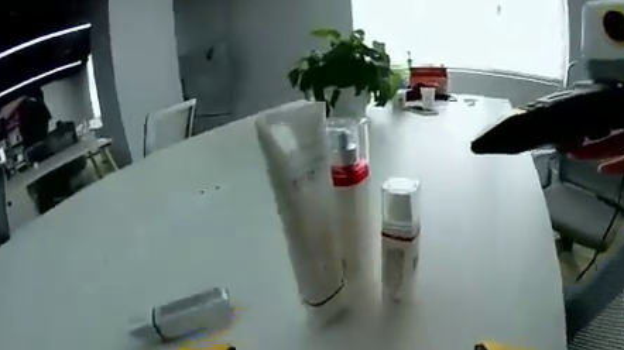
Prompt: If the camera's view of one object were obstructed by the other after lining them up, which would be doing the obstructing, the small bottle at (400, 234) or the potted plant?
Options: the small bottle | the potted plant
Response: the small bottle

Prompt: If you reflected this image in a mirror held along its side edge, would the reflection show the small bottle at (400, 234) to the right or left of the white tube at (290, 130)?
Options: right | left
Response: left

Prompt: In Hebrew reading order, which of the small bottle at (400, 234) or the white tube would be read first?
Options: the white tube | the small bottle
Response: the small bottle

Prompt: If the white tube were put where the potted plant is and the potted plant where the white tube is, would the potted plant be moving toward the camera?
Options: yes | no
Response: yes

